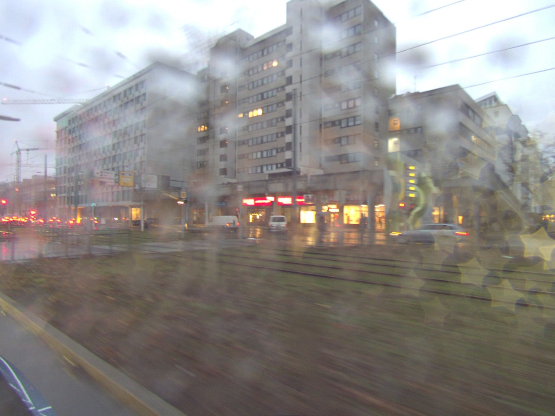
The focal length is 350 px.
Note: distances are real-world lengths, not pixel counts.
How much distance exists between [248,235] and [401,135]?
1567 inches

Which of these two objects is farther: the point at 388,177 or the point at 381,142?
the point at 381,142

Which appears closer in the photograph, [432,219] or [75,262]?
[75,262]

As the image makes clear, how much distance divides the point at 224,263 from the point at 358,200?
29534 millimetres

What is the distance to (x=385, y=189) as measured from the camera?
1401 inches

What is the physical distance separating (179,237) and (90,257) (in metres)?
15.3

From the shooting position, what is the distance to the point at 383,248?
1841 centimetres

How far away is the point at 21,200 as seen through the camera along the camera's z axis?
59.6m

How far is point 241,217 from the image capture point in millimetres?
52880

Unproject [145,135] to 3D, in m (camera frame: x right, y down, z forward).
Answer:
(-16.99, -9.17, 45.48)

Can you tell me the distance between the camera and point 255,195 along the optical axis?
48498mm

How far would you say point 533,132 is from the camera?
3013cm

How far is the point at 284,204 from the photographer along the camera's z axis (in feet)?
153

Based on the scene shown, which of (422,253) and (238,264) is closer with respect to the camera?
(238,264)

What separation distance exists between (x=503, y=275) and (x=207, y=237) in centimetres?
2048

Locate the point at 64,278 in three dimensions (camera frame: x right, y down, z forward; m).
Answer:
(-5.02, 1.63, 8.38)

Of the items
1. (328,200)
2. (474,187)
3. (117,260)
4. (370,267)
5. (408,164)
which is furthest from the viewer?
(328,200)

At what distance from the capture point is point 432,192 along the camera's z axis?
1272 inches

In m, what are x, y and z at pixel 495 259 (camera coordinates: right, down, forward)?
(8.27, 1.91, 12.82)

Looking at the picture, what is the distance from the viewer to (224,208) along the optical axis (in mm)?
55819

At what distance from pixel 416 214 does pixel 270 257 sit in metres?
23.6

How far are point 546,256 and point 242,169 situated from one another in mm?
60101

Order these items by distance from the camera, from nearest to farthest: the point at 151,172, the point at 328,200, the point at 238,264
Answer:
the point at 238,264, the point at 328,200, the point at 151,172
